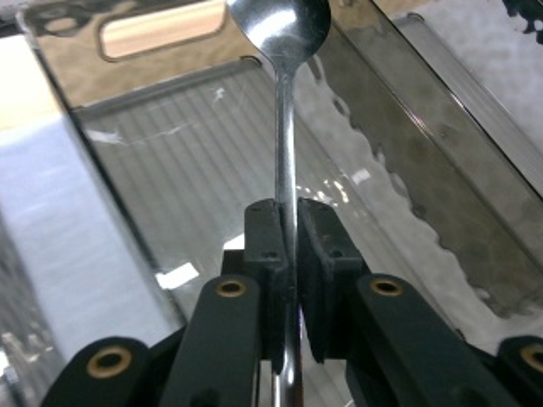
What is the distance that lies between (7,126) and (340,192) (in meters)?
0.214

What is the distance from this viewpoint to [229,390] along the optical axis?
0.047 m

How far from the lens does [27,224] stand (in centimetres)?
19.4

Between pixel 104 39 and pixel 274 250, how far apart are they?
0.602 ft

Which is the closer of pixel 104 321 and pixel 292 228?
pixel 292 228

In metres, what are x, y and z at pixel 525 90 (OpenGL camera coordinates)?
(0.213, 0.095, -0.316)

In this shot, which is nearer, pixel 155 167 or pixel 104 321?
pixel 104 321

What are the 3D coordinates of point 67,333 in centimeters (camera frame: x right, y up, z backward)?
(-10.2, -6.5, -17.7)

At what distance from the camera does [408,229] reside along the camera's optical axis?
232mm

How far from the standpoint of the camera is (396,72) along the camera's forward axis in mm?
231

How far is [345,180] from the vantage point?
0.257 m

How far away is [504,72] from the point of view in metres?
0.324

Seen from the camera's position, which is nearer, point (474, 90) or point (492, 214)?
point (492, 214)

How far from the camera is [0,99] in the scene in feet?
0.723

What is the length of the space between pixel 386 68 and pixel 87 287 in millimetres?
219

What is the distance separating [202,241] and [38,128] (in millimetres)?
125

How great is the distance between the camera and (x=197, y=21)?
229mm

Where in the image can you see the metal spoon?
[282, 102]
